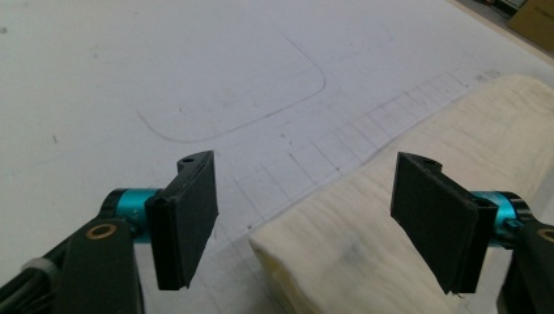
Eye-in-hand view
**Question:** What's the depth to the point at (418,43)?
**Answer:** 0.315 meters

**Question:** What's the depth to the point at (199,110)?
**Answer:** 0.180 meters

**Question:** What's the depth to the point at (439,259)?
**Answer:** 0.077 meters

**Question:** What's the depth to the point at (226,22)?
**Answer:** 0.248 meters

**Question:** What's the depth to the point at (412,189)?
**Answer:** 0.091 meters

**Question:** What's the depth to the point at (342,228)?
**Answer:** 0.128 meters

